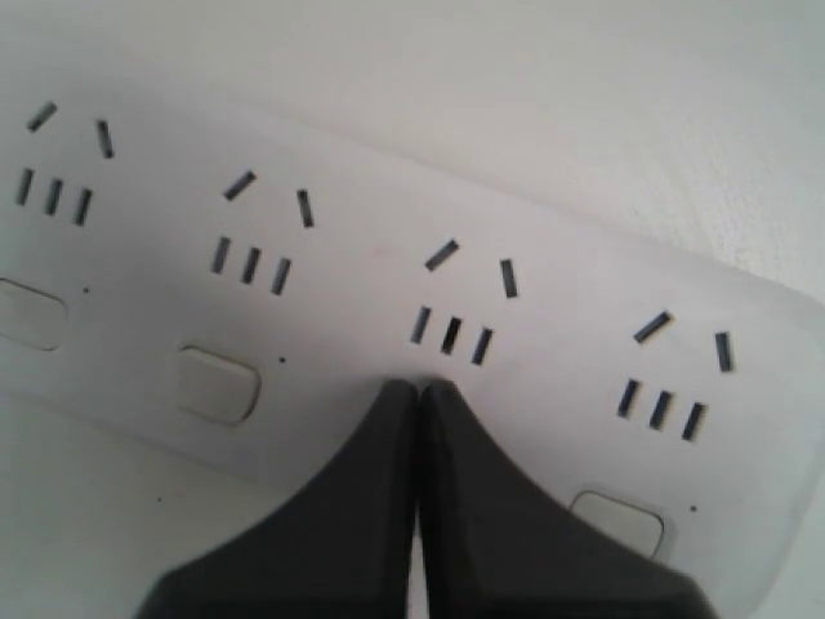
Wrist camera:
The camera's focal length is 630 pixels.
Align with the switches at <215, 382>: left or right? My answer: left.
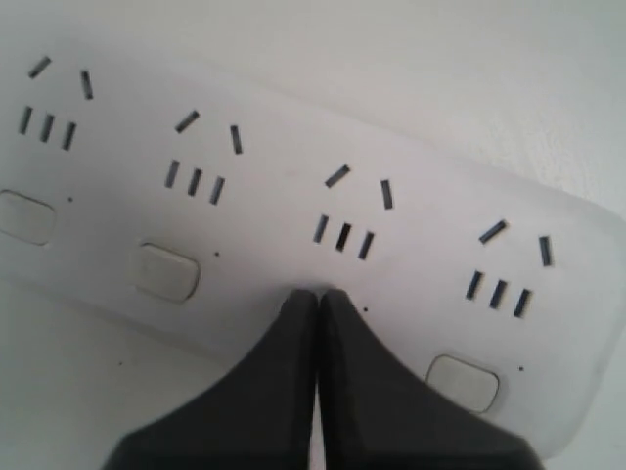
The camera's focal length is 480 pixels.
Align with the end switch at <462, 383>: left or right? My answer: right.
